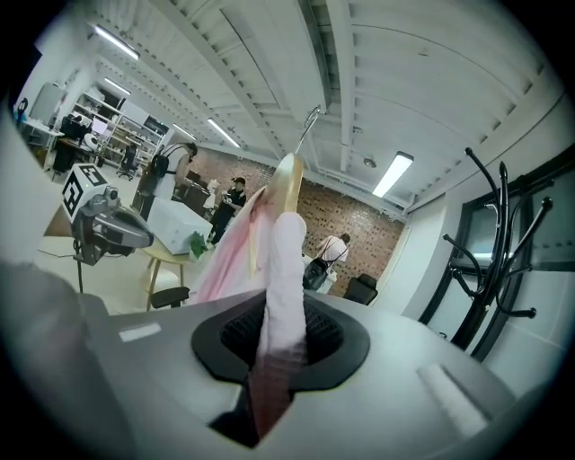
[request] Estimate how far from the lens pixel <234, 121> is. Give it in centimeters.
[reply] About 288.0cm.
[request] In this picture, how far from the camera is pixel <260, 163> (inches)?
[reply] Depth: 149.8in.
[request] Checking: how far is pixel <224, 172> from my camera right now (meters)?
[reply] It's about 4.284m away.
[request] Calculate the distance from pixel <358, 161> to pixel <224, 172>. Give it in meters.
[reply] Estimated: 4.111m.
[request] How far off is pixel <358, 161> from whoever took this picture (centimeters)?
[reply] Depth: 220.3cm.
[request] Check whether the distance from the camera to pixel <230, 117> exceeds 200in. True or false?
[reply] false
